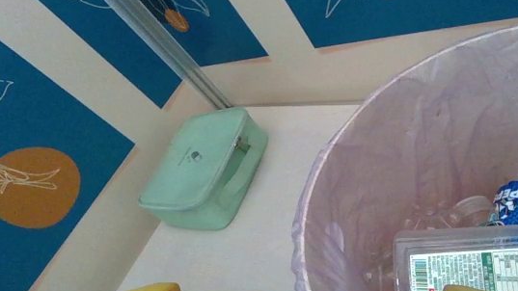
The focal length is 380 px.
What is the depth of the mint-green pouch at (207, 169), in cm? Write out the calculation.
Real size: about 27.9 cm
Edges: (176, 225), (242, 109)
Size in the image = sqrt((242 - 176)^2 + (225 - 109)^2) = 133 px
Distance from the camera = focal length * real size / size in the image = 380 * 27.9 / 133 = 79.7 cm
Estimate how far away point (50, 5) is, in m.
0.735
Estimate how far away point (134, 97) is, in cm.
87.8
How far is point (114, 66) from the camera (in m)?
0.837
